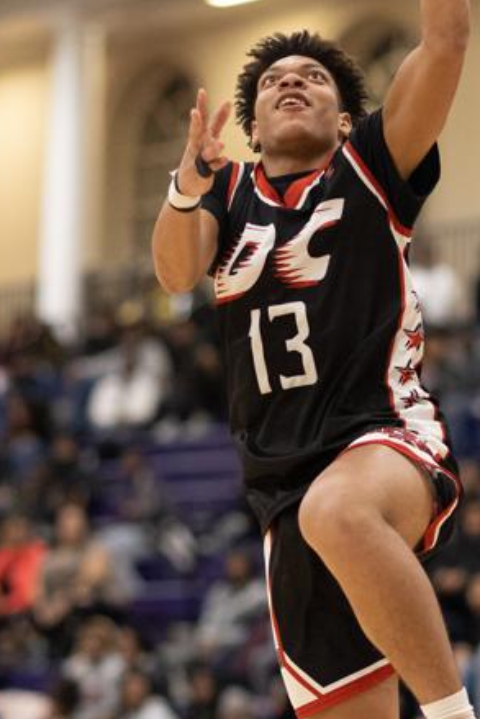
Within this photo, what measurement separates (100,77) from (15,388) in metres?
4.95

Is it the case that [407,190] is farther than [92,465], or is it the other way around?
[92,465]

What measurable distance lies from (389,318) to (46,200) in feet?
66.1

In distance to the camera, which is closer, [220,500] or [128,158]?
[220,500]

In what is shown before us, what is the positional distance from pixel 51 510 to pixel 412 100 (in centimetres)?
1462

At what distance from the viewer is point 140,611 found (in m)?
17.7

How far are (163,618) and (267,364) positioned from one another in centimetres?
1286

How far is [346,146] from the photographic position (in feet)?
16.1

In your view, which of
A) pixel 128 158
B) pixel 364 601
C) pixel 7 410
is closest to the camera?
pixel 364 601

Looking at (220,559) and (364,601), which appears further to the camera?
(220,559)

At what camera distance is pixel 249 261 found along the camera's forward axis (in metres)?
4.92

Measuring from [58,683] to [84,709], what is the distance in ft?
0.77

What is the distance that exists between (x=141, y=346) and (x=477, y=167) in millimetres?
4522

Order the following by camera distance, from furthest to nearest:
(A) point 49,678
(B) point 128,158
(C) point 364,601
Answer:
(B) point 128,158, (A) point 49,678, (C) point 364,601

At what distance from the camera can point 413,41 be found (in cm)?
2393

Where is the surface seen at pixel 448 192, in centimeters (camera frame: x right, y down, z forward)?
(204, -164, 2391)

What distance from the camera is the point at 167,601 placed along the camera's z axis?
1753 centimetres

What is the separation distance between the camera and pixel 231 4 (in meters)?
24.8

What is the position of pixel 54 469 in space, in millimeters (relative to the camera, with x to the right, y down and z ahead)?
(-1485, 881, 19591)

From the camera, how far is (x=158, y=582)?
18300mm

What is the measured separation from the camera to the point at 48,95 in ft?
92.8

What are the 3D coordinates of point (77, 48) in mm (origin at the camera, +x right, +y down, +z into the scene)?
(-1618, -3106, 24557)

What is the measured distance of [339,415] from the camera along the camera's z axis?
4.78 meters
